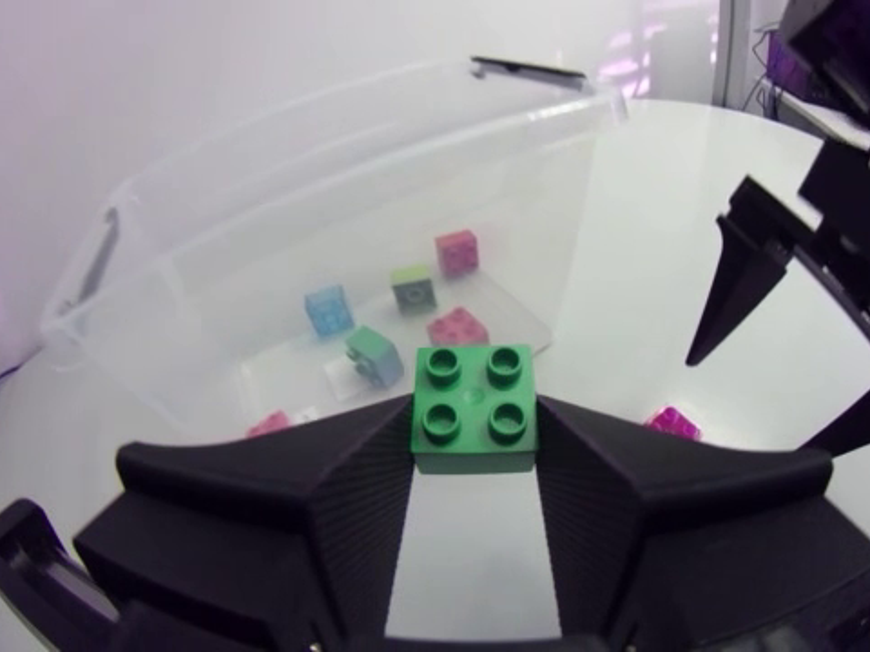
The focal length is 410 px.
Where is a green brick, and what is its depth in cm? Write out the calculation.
Pixel: (473, 428)
Opposite edges: (474, 348), (474, 471)
Size in pixels = 471 - 348 = 123 px
Real size ≈ 3.2 cm
Distance from the camera = focal length · real size / size in pixels = 410 · 3.2 / 123 = 10.7 cm
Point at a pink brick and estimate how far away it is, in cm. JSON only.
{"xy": [457, 328], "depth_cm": 22.5}
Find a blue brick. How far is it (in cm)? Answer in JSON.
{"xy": [328, 308], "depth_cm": 16.3}
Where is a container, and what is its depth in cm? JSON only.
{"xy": [307, 201], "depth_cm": 12.1}
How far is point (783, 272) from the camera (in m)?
0.173
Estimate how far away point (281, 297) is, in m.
0.145
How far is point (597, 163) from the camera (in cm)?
51.8
